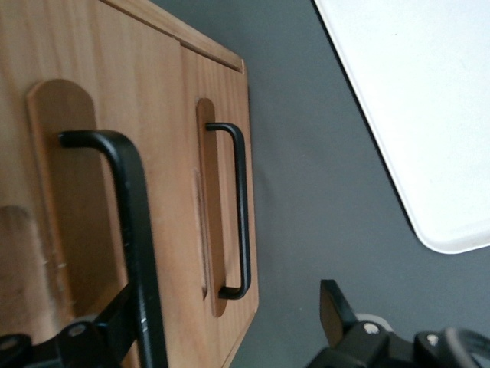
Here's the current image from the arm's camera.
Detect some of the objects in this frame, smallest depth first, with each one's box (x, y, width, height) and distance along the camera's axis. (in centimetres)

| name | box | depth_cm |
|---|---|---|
| wooden cabinet | [0, 0, 258, 368] | 17.7 |
| white plastic tray | [315, 0, 175, 254] | 31.2 |

